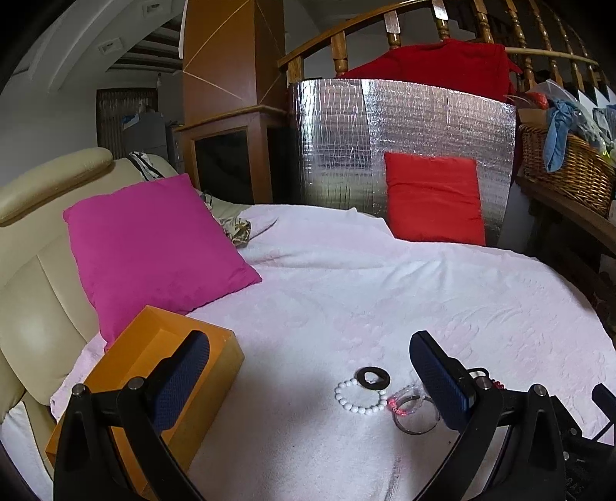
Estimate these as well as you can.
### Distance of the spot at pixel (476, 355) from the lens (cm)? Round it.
About 29 centimetres

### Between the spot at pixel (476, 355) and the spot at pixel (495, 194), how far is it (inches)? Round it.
About 35 inches

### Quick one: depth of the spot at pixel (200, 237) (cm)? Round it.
About 48 centimetres

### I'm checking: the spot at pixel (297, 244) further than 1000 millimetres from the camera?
No

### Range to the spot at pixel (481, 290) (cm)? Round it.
About 43 centimetres

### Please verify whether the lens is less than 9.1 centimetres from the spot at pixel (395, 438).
No

